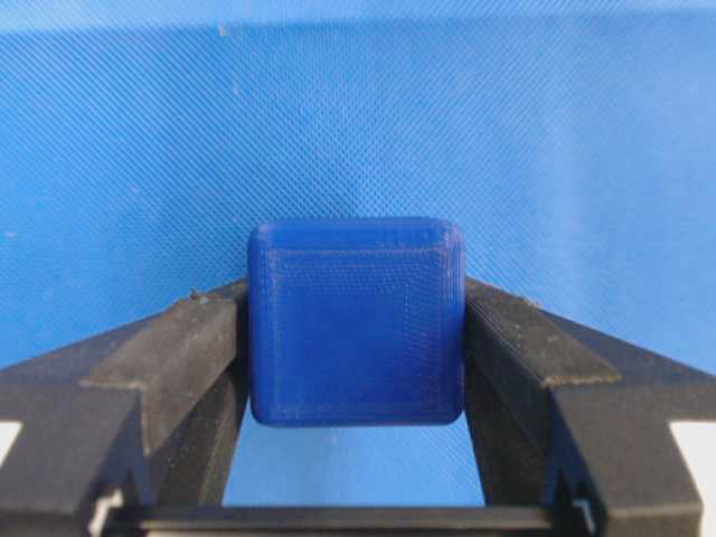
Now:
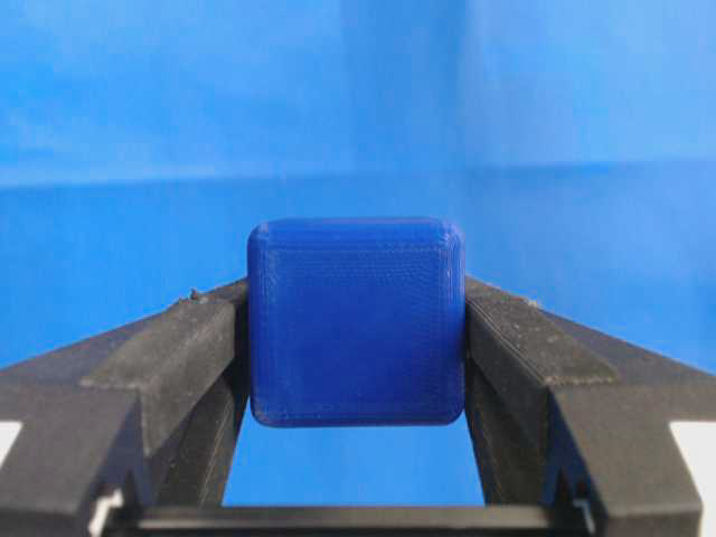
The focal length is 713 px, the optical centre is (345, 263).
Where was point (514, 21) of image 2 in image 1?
out of view
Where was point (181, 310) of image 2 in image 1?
on the gripper
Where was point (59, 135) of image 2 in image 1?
out of view
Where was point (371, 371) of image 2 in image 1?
moved
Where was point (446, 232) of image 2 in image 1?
moved
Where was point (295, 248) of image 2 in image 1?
moved
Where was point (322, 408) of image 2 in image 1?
moved
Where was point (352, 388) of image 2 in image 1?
moved
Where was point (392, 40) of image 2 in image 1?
out of view
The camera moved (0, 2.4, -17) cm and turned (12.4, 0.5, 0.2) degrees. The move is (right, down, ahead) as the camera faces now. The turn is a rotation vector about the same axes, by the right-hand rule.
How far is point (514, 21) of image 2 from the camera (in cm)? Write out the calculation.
Match in image 1: out of view, so can't triangulate
Estimated depth ≈ 36.4 cm
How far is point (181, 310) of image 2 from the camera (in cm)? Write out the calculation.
Match in image 1: it moves with the camera, so can't triangulate
Estimated depth ≈ 13.1 cm
